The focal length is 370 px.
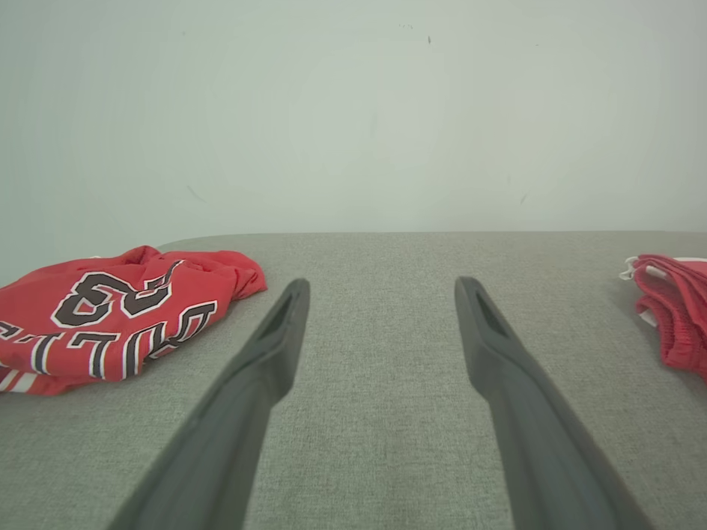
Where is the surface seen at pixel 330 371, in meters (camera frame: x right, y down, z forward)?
(-0.016, 0.077, 0.258)

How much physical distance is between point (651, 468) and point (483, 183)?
1.680 feet

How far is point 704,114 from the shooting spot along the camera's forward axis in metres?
0.557

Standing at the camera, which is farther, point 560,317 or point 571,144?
point 571,144

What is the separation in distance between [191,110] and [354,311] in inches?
18.65

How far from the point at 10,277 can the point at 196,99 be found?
54.4 centimetres

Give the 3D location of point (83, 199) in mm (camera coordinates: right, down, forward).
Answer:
(-476, -116, 661)

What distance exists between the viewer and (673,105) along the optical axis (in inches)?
21.84

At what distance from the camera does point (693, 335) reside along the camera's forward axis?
9.00 inches

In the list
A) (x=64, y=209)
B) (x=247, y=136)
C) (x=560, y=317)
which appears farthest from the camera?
(x=64, y=209)

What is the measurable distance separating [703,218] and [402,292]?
2.277ft

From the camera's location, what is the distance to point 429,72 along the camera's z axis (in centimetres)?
55.7

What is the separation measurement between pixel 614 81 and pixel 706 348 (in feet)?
1.664

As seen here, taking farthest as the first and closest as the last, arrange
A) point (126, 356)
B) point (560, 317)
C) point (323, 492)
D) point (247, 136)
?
point (247, 136)
point (560, 317)
point (126, 356)
point (323, 492)

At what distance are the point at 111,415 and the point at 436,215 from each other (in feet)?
1.792

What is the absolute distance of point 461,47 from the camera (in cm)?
54.0

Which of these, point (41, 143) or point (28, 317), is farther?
point (41, 143)

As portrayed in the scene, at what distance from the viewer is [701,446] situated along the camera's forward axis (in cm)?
19.1

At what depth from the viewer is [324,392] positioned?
0.243 metres

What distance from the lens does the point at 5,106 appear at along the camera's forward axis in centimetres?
60.0

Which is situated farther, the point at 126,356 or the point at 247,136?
the point at 247,136

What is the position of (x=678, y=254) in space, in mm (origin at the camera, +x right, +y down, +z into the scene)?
(387, -14, 397)

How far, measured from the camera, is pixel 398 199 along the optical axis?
25.16 inches
